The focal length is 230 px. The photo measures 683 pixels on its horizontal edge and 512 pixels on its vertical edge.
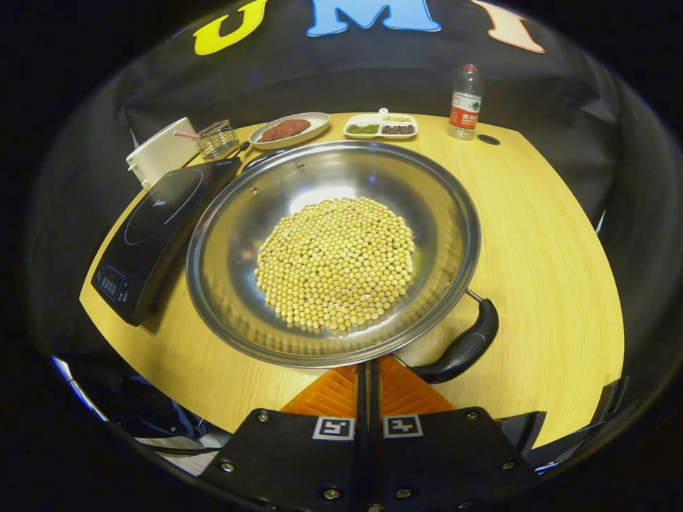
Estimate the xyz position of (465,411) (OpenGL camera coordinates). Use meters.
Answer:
(0.046, -0.068, -0.058)

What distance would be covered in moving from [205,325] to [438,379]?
0.813ft

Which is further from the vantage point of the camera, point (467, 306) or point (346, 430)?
point (467, 306)

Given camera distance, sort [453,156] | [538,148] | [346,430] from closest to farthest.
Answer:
[346,430], [453,156], [538,148]

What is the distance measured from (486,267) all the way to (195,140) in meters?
0.655

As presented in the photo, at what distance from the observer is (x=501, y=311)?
0.180 meters

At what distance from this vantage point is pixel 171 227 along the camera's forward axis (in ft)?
0.869

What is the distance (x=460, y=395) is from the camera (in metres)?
0.142

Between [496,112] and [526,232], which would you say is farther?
[496,112]

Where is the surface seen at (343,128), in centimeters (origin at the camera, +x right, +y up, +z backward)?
(-0.2, 32.1, -43.6)

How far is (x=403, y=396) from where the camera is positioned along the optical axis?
0.277 feet

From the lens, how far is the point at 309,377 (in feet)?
0.576

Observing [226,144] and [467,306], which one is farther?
[226,144]

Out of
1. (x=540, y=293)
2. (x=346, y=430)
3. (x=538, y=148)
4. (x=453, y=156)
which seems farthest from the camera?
(x=538, y=148)

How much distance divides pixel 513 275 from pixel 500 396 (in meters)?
0.148

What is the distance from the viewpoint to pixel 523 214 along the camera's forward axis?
0.248m

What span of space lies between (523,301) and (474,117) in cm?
42.0

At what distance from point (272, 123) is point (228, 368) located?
63.2cm

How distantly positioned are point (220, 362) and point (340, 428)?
19.5 centimetres

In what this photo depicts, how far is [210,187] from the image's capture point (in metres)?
0.314

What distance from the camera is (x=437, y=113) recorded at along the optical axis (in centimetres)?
47.0

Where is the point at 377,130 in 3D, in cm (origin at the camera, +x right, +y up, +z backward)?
(7.0, 30.8, -42.1)

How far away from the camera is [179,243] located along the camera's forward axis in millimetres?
270
